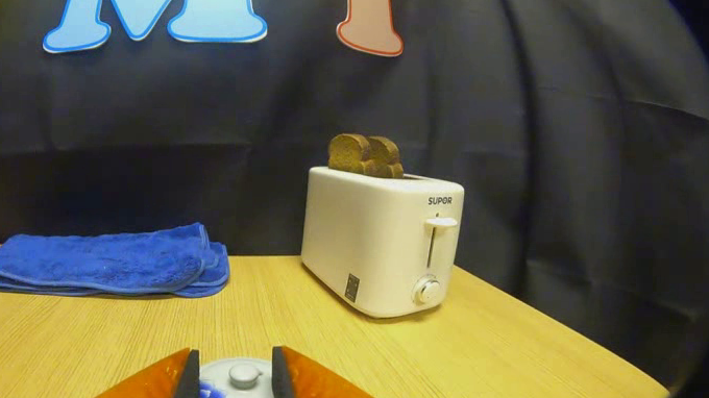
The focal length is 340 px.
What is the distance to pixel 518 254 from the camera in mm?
633

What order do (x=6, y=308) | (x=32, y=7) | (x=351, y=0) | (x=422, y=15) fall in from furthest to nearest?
(x=422, y=15), (x=351, y=0), (x=32, y=7), (x=6, y=308)

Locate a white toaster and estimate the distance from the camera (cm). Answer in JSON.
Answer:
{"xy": [382, 242], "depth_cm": 33.5}

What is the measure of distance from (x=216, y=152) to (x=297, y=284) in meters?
0.246

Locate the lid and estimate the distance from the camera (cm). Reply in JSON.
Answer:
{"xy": [244, 388], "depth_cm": 12.1}

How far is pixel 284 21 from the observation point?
0.466 m

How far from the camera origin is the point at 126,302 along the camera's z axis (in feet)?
0.955

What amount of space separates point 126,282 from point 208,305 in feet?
0.335

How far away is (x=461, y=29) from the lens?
24.92 inches

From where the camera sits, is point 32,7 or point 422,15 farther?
point 422,15

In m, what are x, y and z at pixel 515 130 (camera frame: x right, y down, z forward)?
(0.351, -0.155, 0.631)

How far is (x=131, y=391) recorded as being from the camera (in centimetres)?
8.0

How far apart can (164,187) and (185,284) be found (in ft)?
0.603

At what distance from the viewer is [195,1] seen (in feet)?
1.276

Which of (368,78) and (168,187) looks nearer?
(168,187)

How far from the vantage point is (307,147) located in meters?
0.521

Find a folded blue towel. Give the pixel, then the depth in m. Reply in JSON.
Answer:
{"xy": [101, 263], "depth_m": 0.318}

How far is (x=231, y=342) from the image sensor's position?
0.882 ft

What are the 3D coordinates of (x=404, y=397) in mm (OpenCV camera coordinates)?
(55, 174, 224)

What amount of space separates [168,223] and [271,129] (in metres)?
0.230
